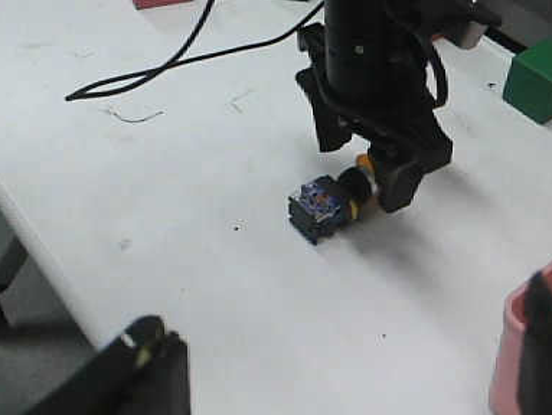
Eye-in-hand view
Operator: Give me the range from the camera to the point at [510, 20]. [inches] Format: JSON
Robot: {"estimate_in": 26.9}
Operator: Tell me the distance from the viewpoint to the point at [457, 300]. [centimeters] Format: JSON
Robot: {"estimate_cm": 49.8}
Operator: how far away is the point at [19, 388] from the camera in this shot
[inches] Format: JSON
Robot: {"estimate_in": 50.0}
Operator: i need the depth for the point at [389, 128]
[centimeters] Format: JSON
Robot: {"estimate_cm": 43.8}
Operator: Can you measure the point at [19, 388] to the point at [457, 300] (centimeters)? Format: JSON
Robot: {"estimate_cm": 98.1}
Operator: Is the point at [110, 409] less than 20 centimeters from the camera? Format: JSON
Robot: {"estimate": true}
